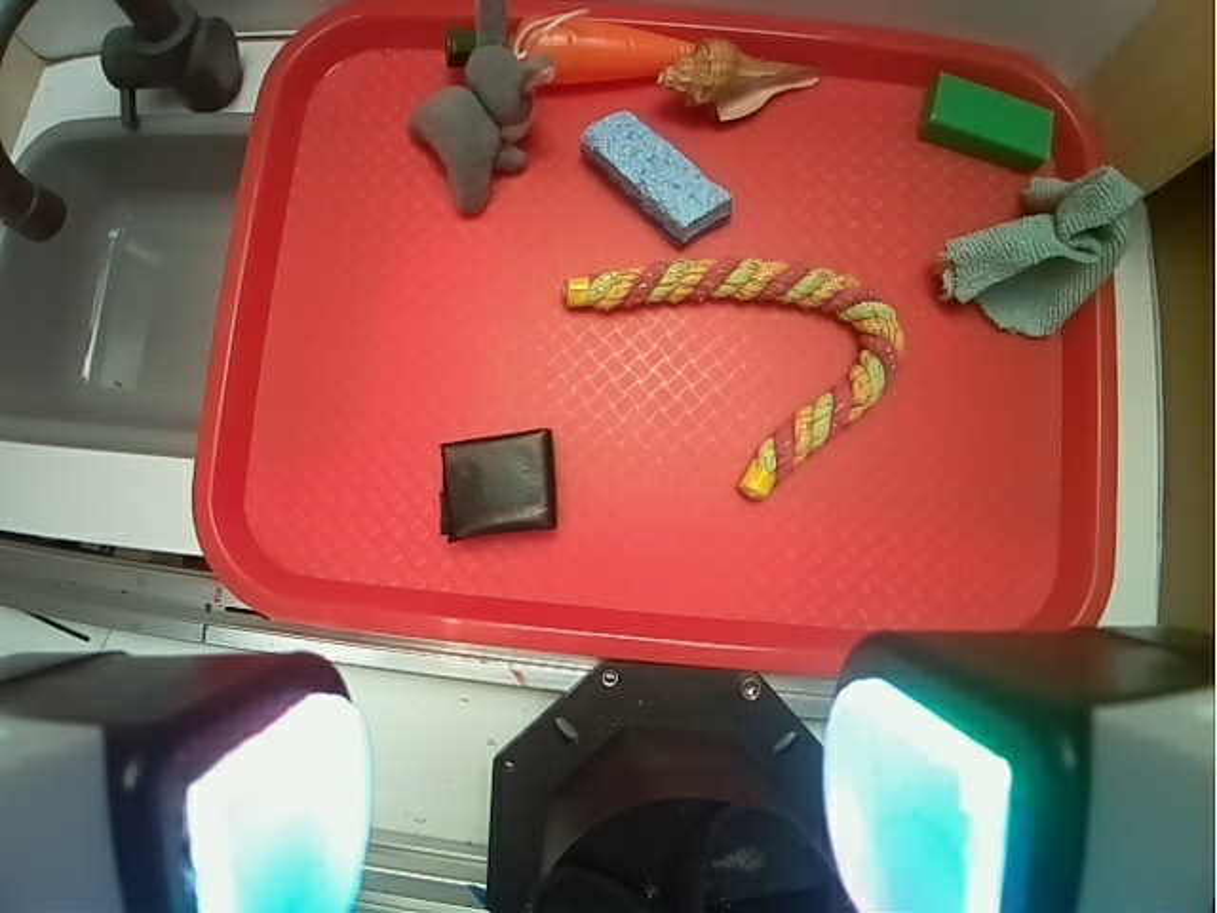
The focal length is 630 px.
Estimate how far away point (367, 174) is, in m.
0.304
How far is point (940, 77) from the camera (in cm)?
28.9
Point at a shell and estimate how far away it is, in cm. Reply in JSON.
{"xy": [731, 82], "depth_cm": 28.3}
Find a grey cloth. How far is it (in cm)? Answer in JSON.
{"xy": [1039, 248], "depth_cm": 24.8}
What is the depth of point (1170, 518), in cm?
27.6
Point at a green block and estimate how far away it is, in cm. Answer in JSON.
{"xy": [984, 120], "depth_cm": 28.5}
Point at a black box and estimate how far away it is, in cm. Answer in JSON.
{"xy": [501, 485], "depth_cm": 26.4}
